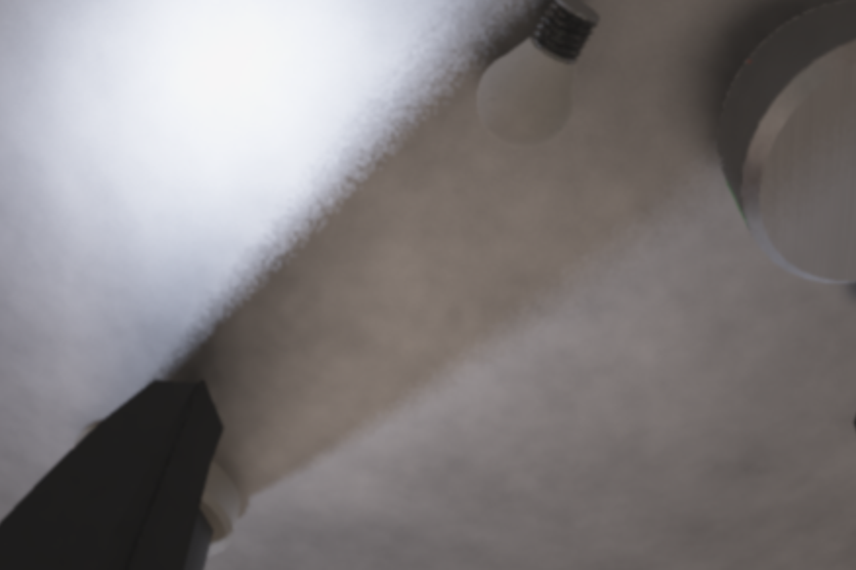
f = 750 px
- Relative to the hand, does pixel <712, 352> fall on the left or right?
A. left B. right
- B
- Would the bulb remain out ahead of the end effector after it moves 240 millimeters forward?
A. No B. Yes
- A
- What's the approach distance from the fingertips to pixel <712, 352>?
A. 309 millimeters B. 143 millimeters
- B
